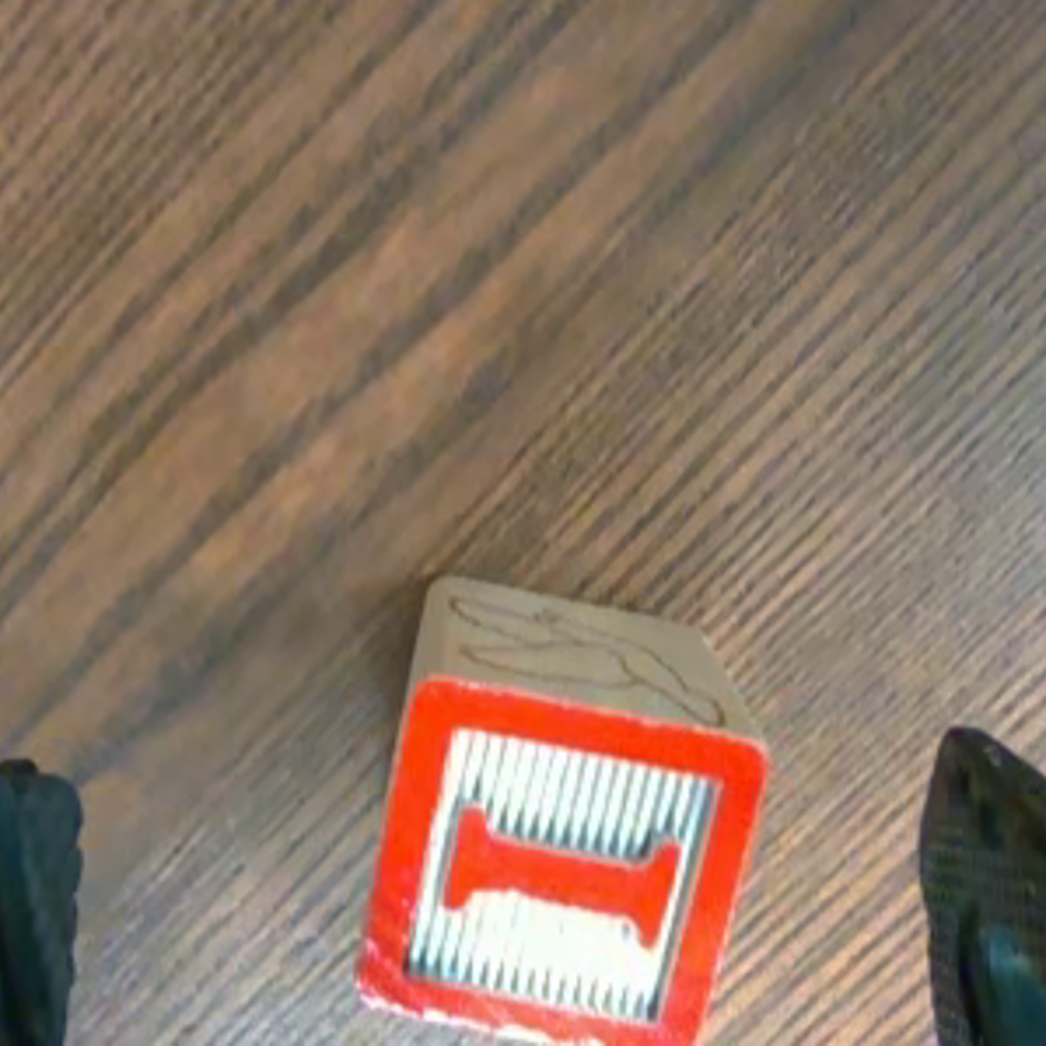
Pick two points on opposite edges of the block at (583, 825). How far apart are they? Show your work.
Real size ≈ 3.0 cm
Opposite edges: (388, 787), (745, 858)
Size in the image = sqrt((745 - 388)^2 + (858 - 787)^2) = 364 px
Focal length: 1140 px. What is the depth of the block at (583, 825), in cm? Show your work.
Distance from the camera = focal length * real size / size in the image = 1140 * 3.0 / 364 = 9.4 cm
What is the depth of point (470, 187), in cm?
11.6
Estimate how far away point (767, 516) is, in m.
0.120
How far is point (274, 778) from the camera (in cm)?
12.6
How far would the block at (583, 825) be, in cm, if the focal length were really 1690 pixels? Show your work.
Distance from the camera = focal length * real size / size in the image = 1690 * 3.0 / 364 = 13.9 cm
